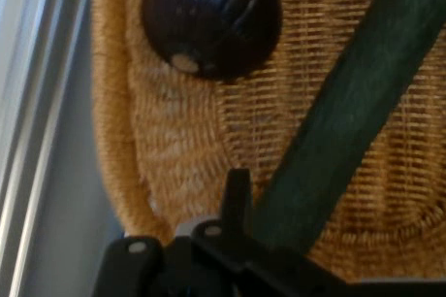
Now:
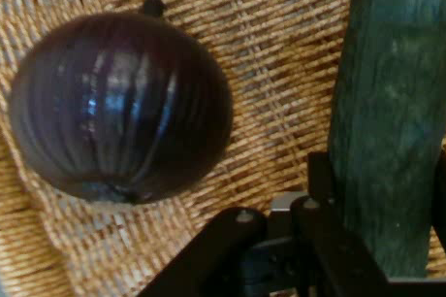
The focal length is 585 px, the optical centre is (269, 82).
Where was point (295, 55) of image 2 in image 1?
[329, 23]
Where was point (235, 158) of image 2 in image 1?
[264, 79]
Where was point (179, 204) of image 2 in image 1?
[213, 100]
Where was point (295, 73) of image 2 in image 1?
[325, 34]
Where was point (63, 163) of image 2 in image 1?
[171, 20]
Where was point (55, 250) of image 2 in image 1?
[129, 89]
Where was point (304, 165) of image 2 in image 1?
[311, 97]
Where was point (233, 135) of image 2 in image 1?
[269, 62]
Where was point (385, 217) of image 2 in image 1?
[354, 108]
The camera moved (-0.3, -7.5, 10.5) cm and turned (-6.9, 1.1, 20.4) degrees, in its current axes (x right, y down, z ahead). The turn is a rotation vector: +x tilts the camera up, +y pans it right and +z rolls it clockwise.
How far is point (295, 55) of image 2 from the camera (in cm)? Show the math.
Match in image 1: (329, 23)
Lens distortion: small
Corrected for the turn = (329, 23) rotated by (6.9, -1.1, -20.4) degrees = (282, -64)
Parallax in y = -64 - 55 = -119 px
Pixels from centre = -64 - 82 = -146 px
Depth = (focal length · move down - pixels from centre · move ahead) / parallax = (585 · (-7.5) - (-146) · 10.5) / (-119) = (-4387.5 - (-1533)) / (-119) = -2854.5 / (-119) = 24.0 cm
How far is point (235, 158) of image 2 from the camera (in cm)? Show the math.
Match in image 1: (264, 79)
Lens distortion: small
Corrected for the turn = (264, 79) rotated by (6.9, -1.1, -20.4) degrees = (240, 14)
Parallax in y = 14 - 158 = -144 px
Pixels from centre = 14 - 82 = -68 px
Depth = (focal length · move down - pixels from centre · move ahead) / parallax = (585 · (-7.5) - (-68) · 10.5) / (-144) = (-4387.5 - (-714)) / (-144) = -3673.5 / (-144) = 25.5 cm
